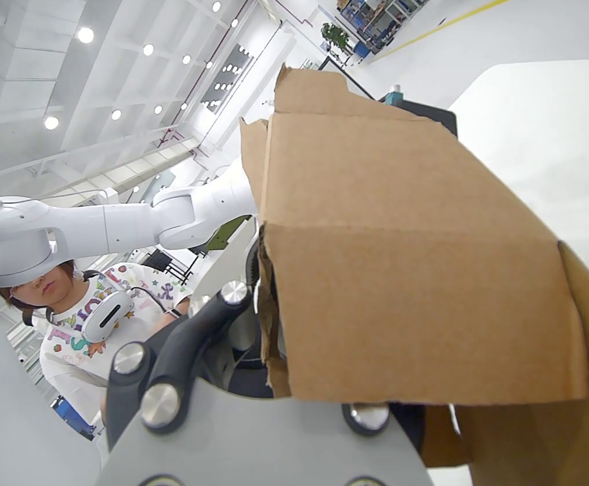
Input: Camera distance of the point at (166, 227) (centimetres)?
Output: It's roughly 48.8 cm from the lens.
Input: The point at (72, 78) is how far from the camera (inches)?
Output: Its depth is about 150.3 in.
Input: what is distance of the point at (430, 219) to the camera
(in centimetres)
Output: Somewhere near 7.4 cm.
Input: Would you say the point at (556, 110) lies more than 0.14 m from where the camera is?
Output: Yes.
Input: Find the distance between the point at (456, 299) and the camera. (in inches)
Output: Its depth is about 2.6 in.
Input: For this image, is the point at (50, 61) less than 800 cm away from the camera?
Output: Yes.
